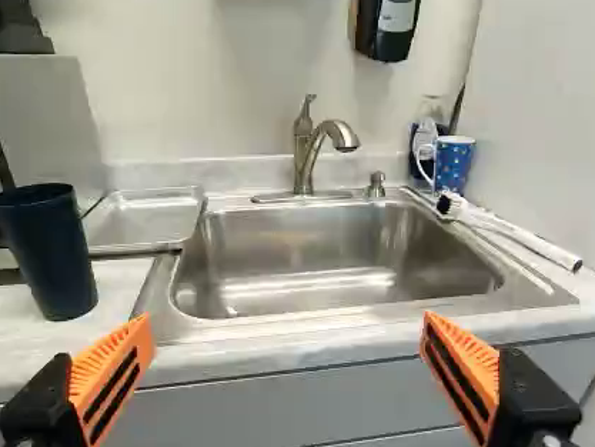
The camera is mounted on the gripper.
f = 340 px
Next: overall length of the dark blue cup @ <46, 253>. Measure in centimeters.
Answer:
18.3cm.
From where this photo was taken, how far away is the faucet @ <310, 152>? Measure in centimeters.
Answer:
77.0cm.
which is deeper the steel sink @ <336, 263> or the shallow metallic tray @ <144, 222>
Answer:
The steel sink.
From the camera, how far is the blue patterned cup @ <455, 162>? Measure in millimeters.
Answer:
813mm.
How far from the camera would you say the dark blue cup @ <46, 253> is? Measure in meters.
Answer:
0.410m.
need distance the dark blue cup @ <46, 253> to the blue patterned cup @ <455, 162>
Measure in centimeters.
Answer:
83.3cm.
